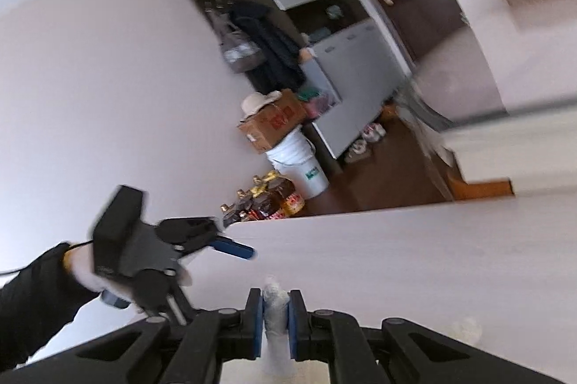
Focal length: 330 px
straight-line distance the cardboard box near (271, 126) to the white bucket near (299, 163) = 0.3m
